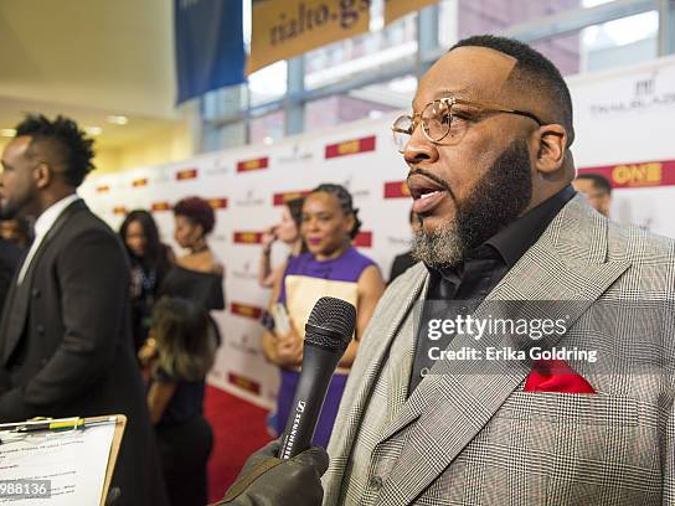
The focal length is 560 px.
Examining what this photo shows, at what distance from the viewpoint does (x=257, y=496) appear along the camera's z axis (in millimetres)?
690

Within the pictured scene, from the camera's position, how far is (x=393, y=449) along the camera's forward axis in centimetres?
86

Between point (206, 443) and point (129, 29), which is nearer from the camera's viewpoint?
point (206, 443)

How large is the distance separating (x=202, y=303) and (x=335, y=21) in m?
1.87

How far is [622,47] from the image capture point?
3.08m

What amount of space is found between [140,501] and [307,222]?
4.15ft

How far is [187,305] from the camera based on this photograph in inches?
91.5

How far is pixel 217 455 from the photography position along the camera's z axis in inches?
143

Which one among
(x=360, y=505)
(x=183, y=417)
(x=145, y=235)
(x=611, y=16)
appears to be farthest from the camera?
(x=145, y=235)

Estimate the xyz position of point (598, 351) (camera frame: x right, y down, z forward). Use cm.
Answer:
(36, 14, 78)

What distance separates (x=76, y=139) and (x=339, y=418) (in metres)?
1.52

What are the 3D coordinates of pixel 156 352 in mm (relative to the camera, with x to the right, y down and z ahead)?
(-724, 401, 2268)

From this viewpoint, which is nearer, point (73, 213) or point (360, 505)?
point (360, 505)

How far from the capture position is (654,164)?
2158 mm

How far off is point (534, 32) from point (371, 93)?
1517 mm

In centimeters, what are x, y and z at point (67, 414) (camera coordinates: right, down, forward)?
(-82, 49, 172)

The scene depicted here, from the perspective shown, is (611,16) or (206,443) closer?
(206,443)

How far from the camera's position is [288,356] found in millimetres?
2245

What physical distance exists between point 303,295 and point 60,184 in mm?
994

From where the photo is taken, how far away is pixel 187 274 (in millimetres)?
3438

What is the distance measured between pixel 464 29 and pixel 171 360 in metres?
3.07

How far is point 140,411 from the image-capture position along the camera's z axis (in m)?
1.85

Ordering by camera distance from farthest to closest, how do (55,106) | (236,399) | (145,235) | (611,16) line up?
(55,106)
(236,399)
(145,235)
(611,16)
